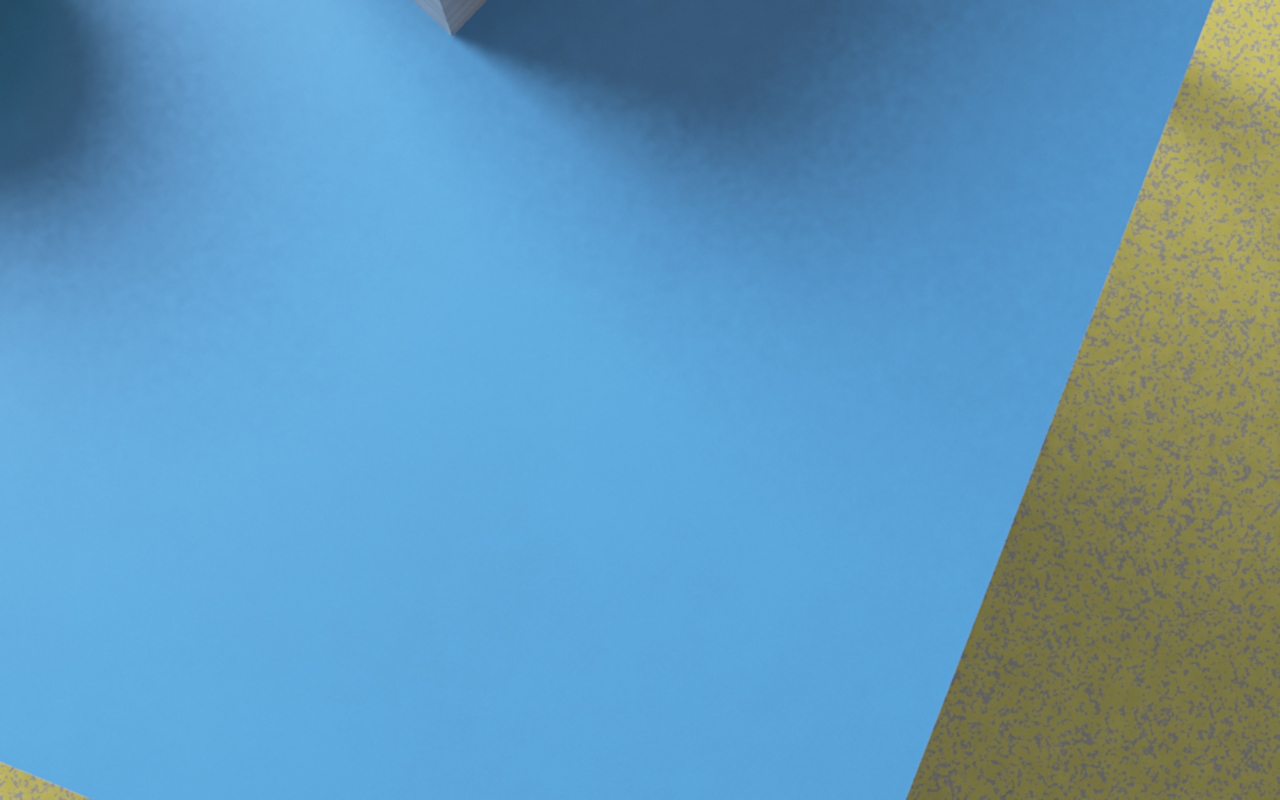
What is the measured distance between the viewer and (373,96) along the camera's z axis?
1.422ft

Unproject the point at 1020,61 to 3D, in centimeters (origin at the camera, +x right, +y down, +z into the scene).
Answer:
(7.3, -6.5, 43.3)

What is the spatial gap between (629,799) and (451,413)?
7.9 cm

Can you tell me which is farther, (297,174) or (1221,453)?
(1221,453)

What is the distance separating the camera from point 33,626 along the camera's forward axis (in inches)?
16.70

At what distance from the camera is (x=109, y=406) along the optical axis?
1.404ft

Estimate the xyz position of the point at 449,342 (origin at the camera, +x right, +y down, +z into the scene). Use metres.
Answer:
(-0.036, -0.011, 0.429)

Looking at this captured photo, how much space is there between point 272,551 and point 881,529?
0.114m

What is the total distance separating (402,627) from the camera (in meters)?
0.424

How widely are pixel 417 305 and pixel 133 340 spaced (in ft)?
0.177

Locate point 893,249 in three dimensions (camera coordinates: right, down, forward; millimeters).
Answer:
(48, -29, 430)

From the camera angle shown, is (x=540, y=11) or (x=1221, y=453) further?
(x=1221, y=453)

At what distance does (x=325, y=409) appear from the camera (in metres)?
0.428

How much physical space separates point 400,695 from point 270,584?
3.2 centimetres

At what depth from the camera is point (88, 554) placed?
0.425 metres

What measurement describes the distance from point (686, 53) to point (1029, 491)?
1.110ft

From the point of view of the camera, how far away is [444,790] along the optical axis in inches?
16.56

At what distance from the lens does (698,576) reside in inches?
16.70

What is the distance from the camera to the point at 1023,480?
1.396ft

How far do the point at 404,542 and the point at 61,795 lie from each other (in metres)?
0.350
